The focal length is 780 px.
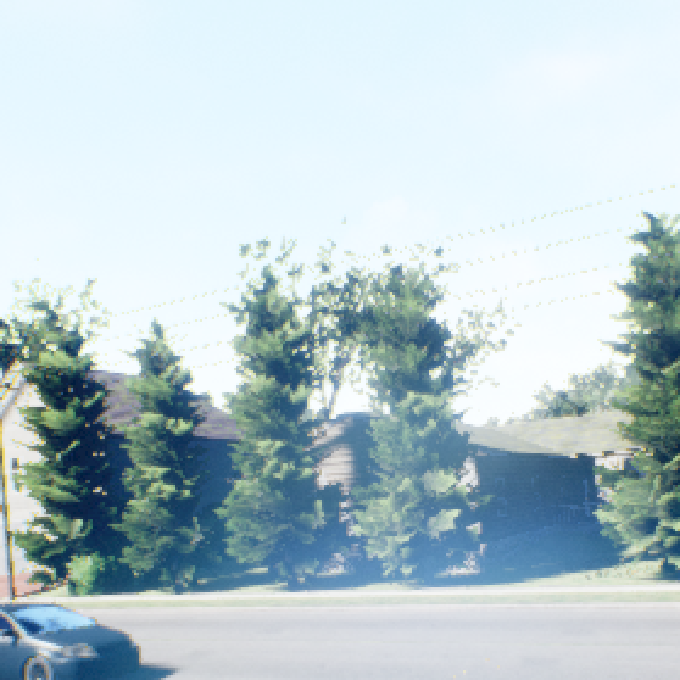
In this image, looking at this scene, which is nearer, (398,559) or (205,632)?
(205,632)

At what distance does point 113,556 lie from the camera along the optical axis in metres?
32.2

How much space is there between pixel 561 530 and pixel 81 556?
873 inches

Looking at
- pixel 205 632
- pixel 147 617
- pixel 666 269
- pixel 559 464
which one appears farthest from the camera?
pixel 559 464

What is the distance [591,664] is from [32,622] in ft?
34.7

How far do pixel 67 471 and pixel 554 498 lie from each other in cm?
2282

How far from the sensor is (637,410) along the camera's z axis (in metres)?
22.5

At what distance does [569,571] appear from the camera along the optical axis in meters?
26.1

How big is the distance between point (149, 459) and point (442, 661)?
66.7 ft

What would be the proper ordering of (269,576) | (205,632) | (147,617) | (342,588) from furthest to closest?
(269,576)
(342,588)
(147,617)
(205,632)

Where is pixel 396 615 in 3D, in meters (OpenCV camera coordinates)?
(1.48, 7.43, 20.01)

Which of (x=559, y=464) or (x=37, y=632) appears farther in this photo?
(x=559, y=464)

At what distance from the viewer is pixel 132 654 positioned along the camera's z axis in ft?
48.6

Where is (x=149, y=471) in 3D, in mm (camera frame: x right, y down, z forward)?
(-7346, 5293, 30921)

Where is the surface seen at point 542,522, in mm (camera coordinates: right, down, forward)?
(9620, 8691, 35489)

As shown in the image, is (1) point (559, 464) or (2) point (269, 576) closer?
(2) point (269, 576)

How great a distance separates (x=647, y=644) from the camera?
13.5 metres

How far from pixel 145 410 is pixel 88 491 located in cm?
465

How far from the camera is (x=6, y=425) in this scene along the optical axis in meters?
44.6

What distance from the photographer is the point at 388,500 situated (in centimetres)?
2489

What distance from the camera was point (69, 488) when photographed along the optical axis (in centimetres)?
3387

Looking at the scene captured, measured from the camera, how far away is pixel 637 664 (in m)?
12.1

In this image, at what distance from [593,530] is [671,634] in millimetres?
22788
